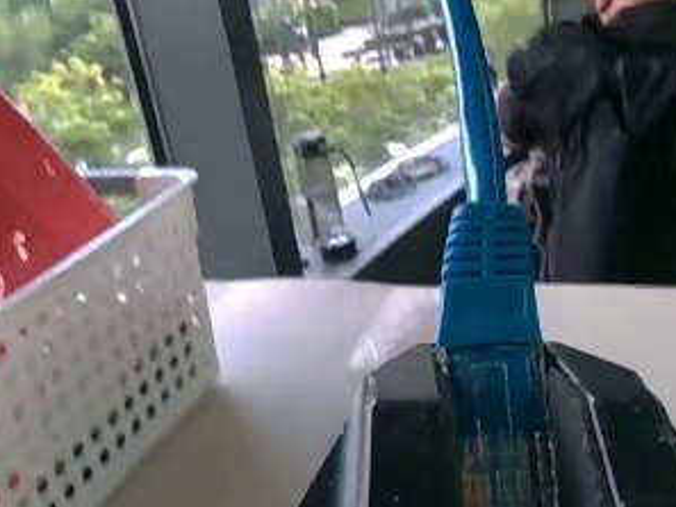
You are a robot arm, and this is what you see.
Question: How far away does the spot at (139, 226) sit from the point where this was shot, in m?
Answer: about 0.46 meters

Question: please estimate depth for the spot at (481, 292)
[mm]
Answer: about 102 millimeters

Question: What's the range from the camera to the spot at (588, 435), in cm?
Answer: about 7 centimeters

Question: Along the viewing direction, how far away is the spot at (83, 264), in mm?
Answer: about 432 millimeters

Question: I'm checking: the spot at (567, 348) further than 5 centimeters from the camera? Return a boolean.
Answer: true

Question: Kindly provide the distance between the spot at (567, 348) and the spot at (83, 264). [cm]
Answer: about 37 centimeters

